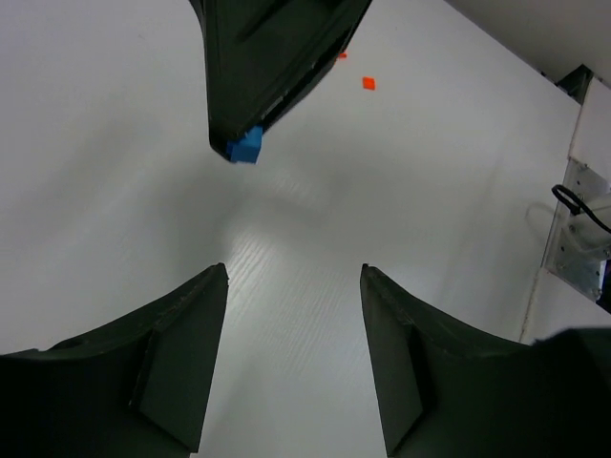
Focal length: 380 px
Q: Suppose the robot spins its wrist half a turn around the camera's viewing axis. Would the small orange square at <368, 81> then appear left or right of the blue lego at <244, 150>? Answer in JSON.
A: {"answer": "left"}
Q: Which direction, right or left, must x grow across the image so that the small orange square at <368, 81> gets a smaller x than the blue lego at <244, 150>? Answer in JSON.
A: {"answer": "left"}
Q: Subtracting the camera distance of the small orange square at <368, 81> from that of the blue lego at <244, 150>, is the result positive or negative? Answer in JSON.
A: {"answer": "negative"}
